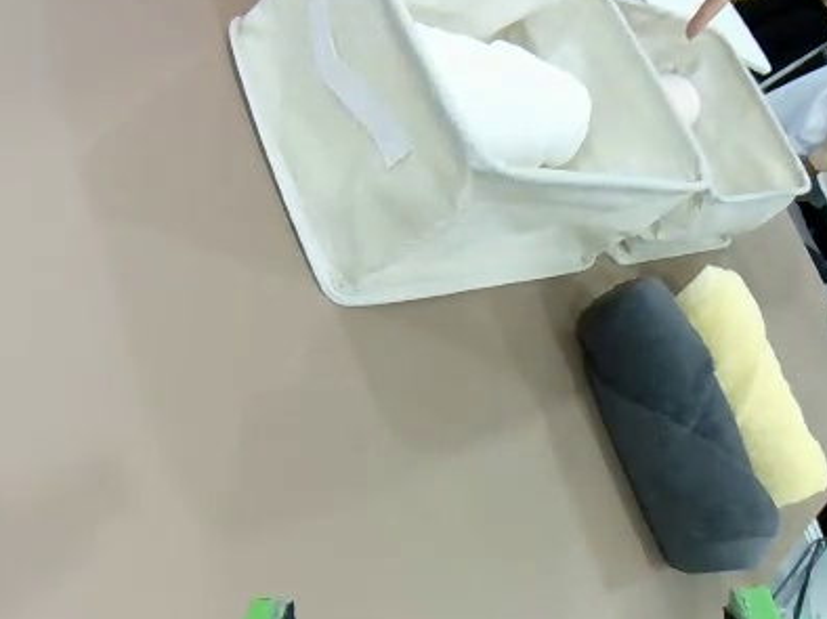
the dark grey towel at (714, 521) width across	8.7 cm.
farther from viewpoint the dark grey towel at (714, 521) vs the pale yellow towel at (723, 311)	The pale yellow towel.
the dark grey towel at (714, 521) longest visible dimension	21.5 cm.
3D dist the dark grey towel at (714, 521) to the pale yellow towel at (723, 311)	21.7 cm.
